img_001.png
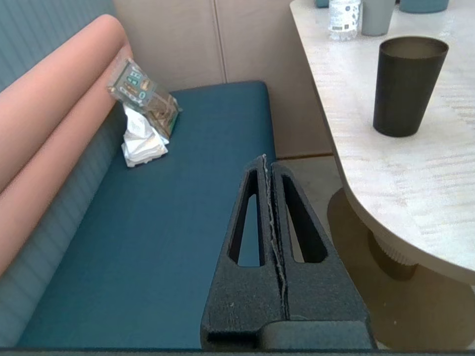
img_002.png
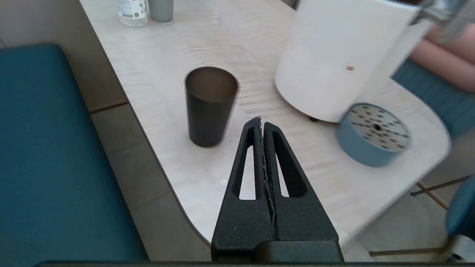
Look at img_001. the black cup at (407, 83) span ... 0.133 meters
